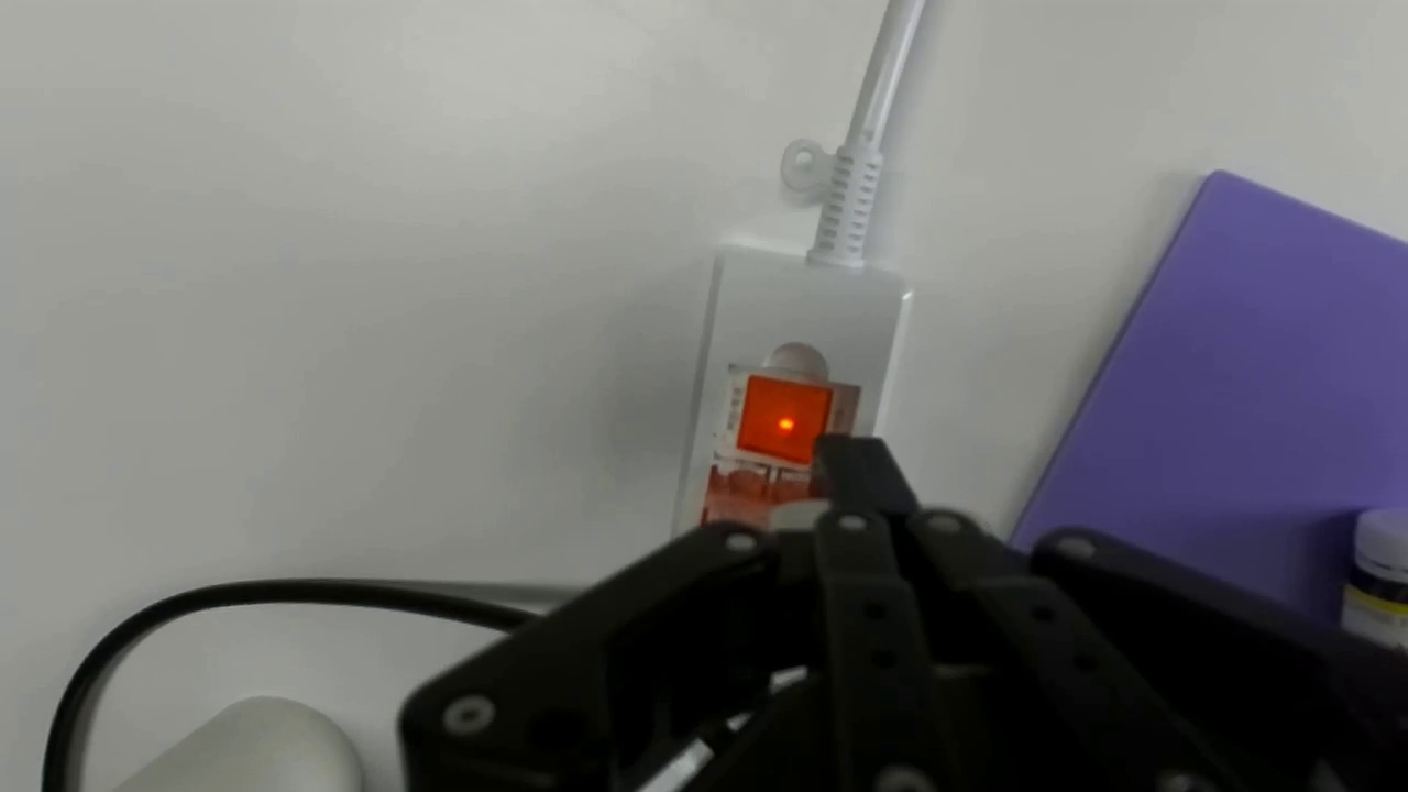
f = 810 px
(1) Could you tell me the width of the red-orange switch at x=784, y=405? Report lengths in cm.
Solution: Around 2.1 centimeters
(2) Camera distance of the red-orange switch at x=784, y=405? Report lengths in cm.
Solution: Around 20.2 centimeters
